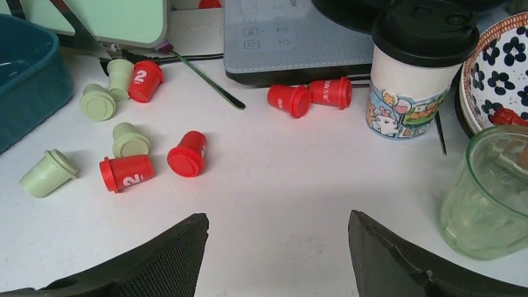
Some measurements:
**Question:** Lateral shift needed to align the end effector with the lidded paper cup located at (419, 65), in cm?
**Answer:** 12.2 cm to the right.

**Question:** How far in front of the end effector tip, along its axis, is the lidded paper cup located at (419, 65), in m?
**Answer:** About 0.173 m.

